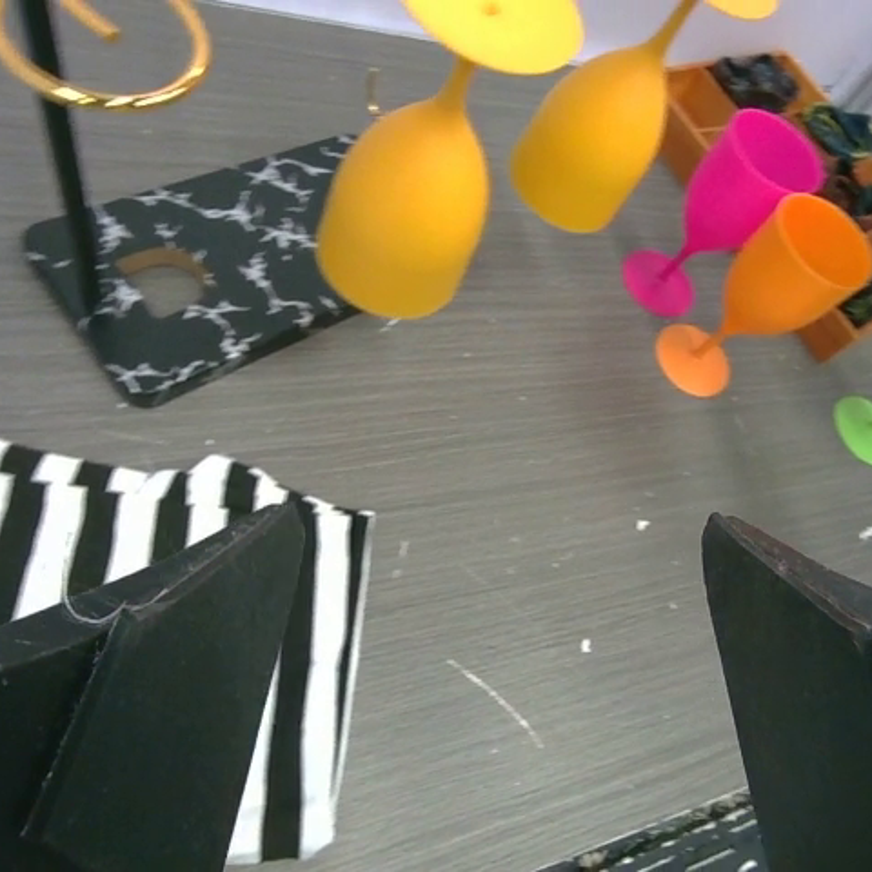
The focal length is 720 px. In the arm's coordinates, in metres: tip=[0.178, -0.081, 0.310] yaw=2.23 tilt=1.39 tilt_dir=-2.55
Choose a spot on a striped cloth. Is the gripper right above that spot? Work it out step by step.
Striped cloth: pixel (28, 525)
Going straight down, the gripper lands at: (322, 702)
Offset right in the image ≈ -0.166 m
Offset up in the image ≈ 0.080 m
Image right, in the arm's axes = (cos(yaw), sin(yaw)) = (cos(2.23), sin(2.23)) = (-0.612, 0.790)
Image up, in the arm's axes = (-sin(yaw), cos(yaw)) = (-0.790, -0.612)
Move = offset right * image right + offset up * image up = -0.166 * (-0.612, 0.790) + 0.080 * (-0.790, -0.612) = (0.038, -0.180) m
New position = tip + move = (0.178, -0.081) + (0.038, -0.180) = (0.216, -0.261) m
Distance to move = sqrt(0.038^2 + (-0.180)^2) = 0.184 m
Lined up (within 0.02 m)? 0.184 >= 0.02, so no
